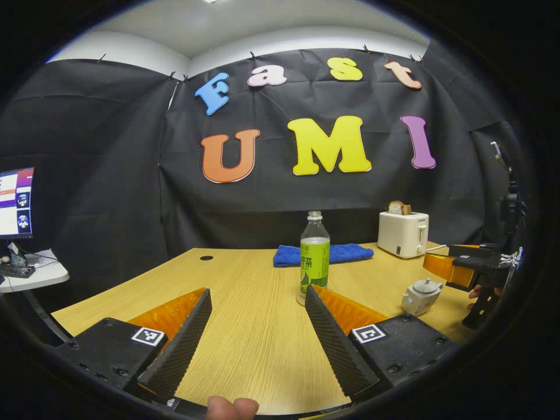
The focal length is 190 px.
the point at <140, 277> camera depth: 0.38m
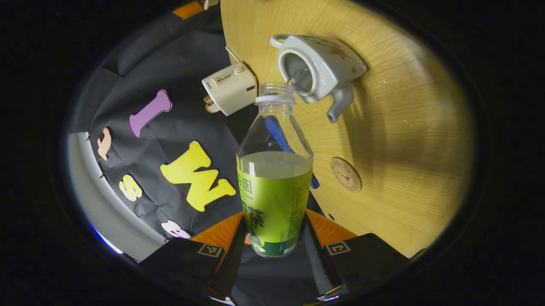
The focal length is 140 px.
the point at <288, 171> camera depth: 0.08m
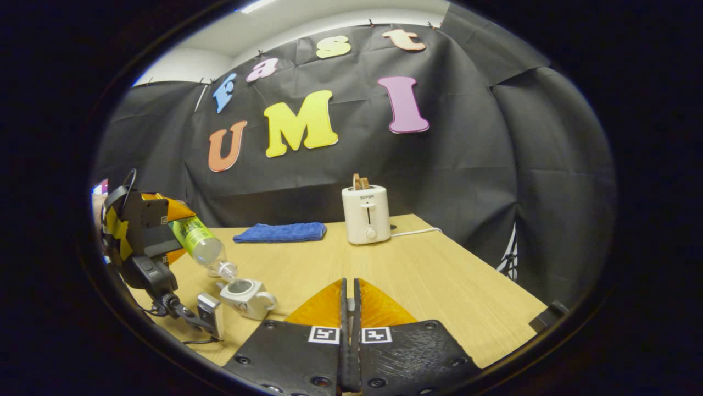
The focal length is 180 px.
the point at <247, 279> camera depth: 0.23m
